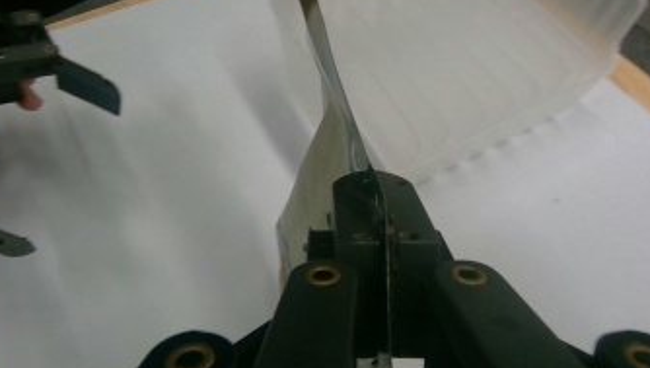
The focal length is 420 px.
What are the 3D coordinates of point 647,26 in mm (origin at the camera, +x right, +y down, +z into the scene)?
(1047, -513, 1346)

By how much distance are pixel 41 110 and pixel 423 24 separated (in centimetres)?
31.1

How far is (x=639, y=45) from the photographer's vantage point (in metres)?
1.306

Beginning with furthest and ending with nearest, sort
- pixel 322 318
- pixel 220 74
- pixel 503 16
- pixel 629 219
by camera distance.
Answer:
pixel 220 74 → pixel 503 16 → pixel 629 219 → pixel 322 318

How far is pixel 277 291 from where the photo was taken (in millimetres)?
273

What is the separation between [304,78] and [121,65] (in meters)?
0.164

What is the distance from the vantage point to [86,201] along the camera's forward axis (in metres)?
0.300

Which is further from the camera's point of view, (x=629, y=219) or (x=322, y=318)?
(x=629, y=219)

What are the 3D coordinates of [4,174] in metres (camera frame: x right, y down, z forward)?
(-0.232, -0.007, 0.309)

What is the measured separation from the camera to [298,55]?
1.012 ft

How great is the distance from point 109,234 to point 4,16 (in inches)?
5.67

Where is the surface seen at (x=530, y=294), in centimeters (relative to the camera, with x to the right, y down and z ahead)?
(13.4, 7.2, 27.3)

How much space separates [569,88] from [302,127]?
0.198 meters

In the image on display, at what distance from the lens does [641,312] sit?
268 mm

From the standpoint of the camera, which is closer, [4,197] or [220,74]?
[4,197]

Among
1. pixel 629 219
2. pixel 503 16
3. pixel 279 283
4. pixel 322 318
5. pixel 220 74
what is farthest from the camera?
pixel 220 74

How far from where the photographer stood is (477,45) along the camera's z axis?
1.050ft

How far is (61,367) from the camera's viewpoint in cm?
24.9

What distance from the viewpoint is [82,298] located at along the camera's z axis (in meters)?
0.268

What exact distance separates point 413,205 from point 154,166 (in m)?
0.267

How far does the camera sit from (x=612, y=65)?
0.994ft

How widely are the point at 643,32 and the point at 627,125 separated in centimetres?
133.8
